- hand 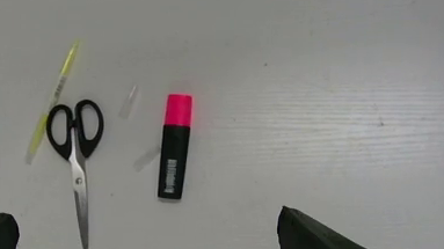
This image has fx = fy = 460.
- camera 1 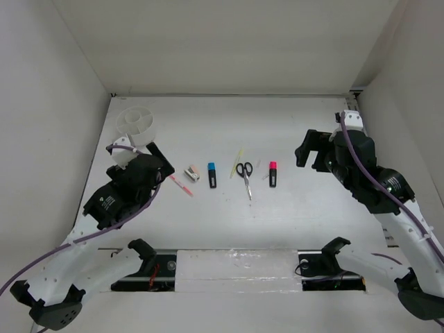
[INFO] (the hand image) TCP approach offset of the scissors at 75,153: 238 millimetres.
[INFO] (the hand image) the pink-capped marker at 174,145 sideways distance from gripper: Right: 19 millimetres.
